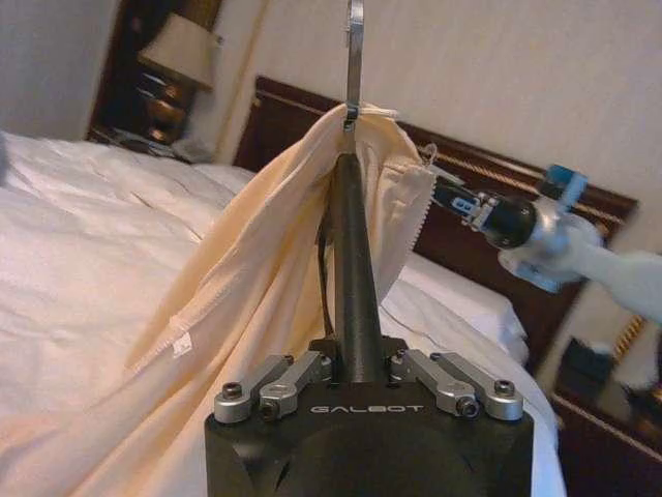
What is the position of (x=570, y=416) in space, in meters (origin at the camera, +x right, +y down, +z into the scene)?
(0.660, 0.453, 1.125)

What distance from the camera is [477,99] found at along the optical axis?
5.819ft

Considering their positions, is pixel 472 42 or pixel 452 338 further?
pixel 472 42

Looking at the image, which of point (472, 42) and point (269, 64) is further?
point (269, 64)

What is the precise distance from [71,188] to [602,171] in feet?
5.838

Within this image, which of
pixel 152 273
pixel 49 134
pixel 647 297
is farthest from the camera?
pixel 49 134

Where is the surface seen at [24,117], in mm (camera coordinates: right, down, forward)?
(-2301, -1015, 3007)

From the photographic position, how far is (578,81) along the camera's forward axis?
1579 millimetres

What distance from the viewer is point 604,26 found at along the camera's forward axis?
1.539 meters

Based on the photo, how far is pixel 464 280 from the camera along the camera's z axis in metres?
1.660

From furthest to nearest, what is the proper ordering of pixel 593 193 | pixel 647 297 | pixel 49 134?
1. pixel 49 134
2. pixel 593 193
3. pixel 647 297

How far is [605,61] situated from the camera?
1535 millimetres

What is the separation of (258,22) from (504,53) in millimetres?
1468

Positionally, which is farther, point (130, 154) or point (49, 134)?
point (49, 134)

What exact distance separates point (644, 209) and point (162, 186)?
1.677 m

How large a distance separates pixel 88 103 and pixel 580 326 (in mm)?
3745

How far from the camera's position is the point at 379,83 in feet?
6.599

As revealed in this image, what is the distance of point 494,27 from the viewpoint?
1.737 metres

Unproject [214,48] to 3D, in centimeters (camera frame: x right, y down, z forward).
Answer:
(-76.3, -132.3, 260.5)

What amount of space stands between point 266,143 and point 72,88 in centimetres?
198.9

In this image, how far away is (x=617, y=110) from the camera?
1515 millimetres

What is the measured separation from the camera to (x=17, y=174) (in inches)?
40.05

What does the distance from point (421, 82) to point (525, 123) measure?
0.519 metres
